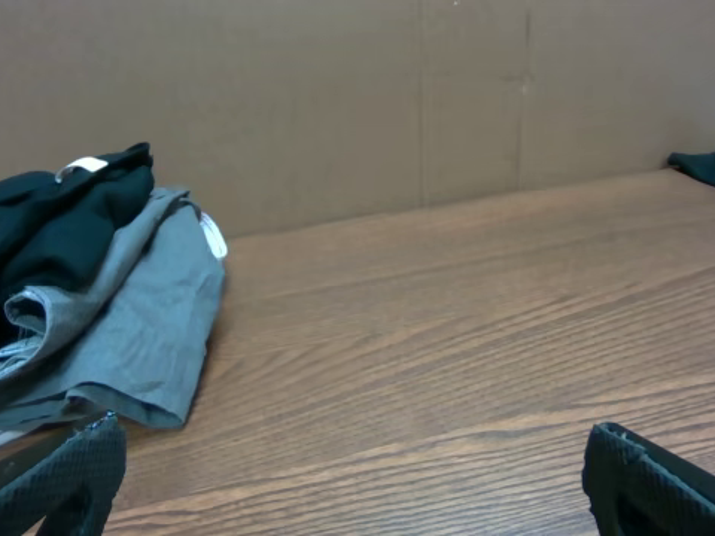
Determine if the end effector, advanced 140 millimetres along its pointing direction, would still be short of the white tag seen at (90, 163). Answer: yes
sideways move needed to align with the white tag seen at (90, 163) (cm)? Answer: left 20.9 centimetres
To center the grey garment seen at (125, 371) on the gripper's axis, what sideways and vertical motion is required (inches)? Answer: left 5.8 inches / down 4.8 inches
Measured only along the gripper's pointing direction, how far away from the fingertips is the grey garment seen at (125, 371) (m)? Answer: approx. 0.176 metres
